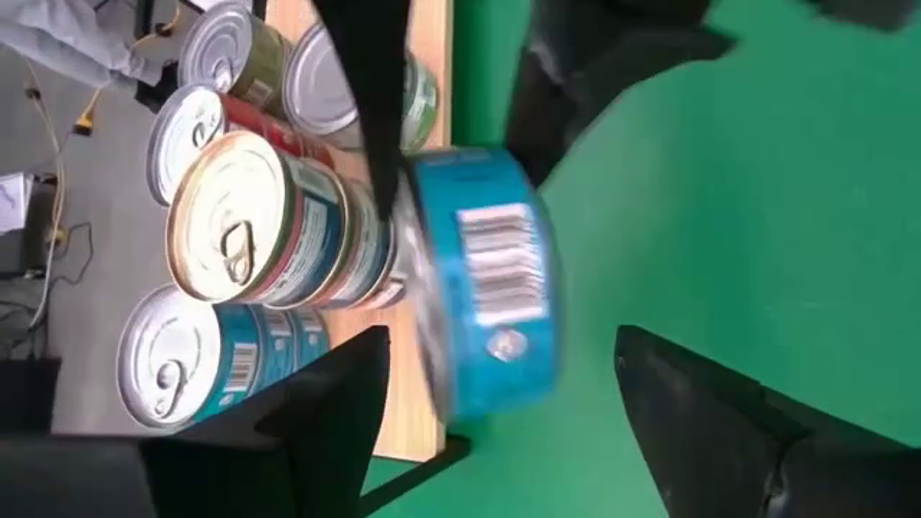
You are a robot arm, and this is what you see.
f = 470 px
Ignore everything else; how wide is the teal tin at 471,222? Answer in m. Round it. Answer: Approximately 0.04 metres
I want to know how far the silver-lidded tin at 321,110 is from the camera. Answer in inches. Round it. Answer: Approximately 12 inches
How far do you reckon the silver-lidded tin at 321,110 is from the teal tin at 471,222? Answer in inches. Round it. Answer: Approximately 9 inches
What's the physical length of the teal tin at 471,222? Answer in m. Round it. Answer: Approximately 0.07 metres
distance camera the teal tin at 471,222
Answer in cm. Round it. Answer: Approximately 12 centimetres
